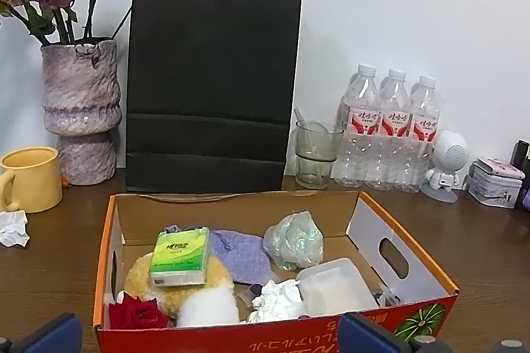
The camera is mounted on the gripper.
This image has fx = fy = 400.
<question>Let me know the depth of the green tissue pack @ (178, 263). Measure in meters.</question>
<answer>0.35 m</answer>
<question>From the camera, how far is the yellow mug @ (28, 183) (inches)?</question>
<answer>22 in</answer>
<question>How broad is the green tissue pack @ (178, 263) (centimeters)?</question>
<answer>5 cm</answer>
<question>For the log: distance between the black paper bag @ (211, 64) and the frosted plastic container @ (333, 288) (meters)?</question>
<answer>0.38 m</answer>
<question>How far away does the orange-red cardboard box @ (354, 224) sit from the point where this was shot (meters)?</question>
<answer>0.54 m</answer>
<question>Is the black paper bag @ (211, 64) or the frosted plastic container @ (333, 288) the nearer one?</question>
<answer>the frosted plastic container</answer>
